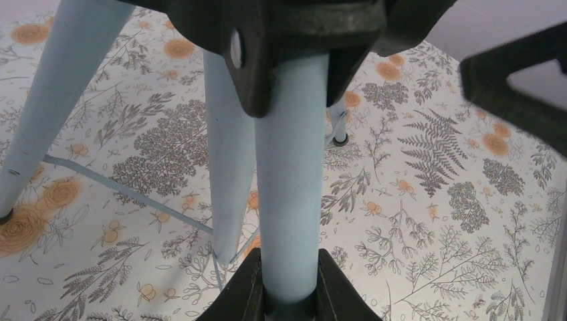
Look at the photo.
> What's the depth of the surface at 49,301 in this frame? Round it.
Close to 23 centimetres.
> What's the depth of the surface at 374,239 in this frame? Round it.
Close to 31 centimetres.
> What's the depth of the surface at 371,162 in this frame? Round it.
Close to 37 centimetres.
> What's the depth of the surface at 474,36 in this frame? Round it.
Close to 53 centimetres.
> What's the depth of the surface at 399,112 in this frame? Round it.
Close to 43 centimetres.
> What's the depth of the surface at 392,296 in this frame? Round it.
Close to 29 centimetres.
